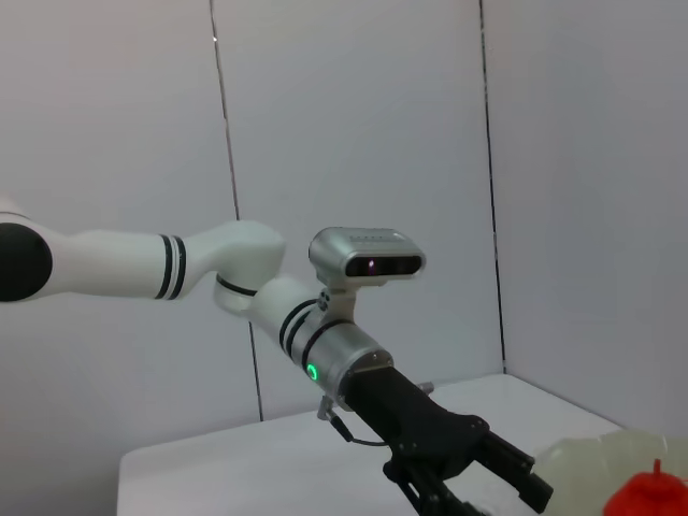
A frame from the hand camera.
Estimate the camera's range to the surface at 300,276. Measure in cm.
Depth: 95.3 centimeters.
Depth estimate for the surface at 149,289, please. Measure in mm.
About 562 millimeters.
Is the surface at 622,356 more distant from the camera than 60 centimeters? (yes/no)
Yes.
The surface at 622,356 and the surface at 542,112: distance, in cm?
My estimate is 33.0 centimeters.
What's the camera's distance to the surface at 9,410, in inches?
Somewhere near 34.0 inches.
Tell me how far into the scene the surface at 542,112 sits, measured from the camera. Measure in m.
It's about 0.868 meters away.
